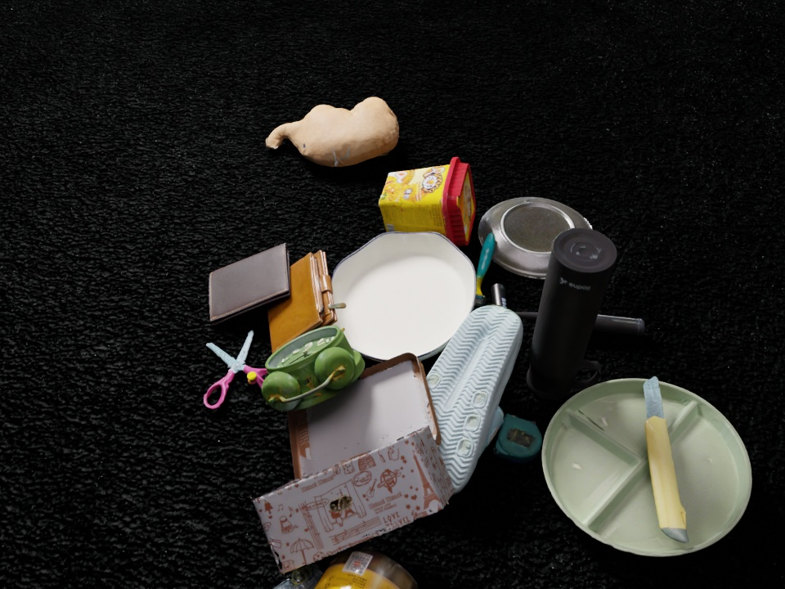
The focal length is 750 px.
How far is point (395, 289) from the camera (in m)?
0.986
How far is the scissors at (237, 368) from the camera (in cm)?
97.0
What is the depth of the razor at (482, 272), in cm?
108.3
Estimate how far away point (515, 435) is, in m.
0.888
